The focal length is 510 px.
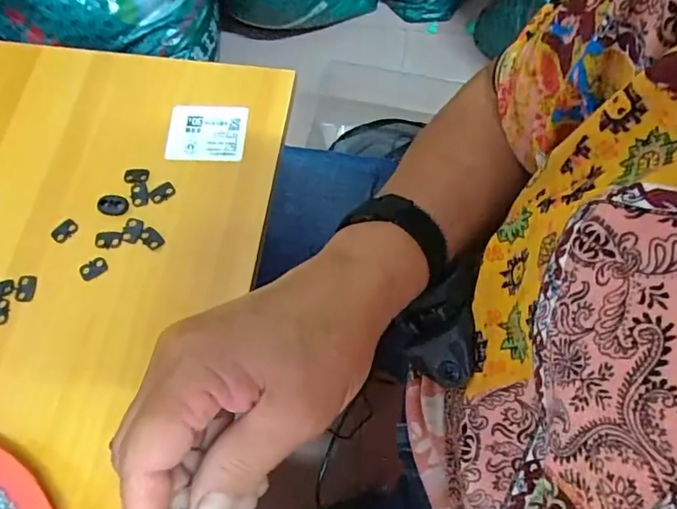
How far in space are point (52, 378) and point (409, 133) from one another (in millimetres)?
779

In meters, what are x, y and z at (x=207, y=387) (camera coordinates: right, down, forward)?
(-0.046, 0.046, 0.177)

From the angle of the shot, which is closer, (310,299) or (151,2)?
(310,299)

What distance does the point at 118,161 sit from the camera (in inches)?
14.85

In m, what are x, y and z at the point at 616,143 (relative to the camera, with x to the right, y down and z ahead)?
(0.111, -0.044, 0.203)

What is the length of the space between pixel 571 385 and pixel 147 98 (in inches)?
14.21

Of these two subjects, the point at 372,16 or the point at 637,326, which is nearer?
the point at 637,326

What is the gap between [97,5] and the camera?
808 mm

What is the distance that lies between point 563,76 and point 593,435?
16.4cm

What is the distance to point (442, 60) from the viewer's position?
42.41 inches

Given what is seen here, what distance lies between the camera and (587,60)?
21.4cm

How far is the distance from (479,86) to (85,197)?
0.284m

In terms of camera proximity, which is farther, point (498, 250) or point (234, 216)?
point (234, 216)

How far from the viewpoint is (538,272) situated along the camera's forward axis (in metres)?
0.217

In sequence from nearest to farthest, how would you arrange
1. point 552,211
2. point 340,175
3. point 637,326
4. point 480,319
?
point 637,326 < point 552,211 < point 480,319 < point 340,175

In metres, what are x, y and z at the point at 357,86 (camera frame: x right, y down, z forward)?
(0.035, -0.309, 0.934)

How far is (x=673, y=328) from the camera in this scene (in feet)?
0.545

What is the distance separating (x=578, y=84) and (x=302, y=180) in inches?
9.57

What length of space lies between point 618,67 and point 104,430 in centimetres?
33.3

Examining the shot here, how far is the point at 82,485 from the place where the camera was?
298 millimetres

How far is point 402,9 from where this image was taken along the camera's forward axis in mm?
1082

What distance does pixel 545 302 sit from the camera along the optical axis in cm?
20.8

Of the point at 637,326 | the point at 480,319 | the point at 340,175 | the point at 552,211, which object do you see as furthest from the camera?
the point at 340,175
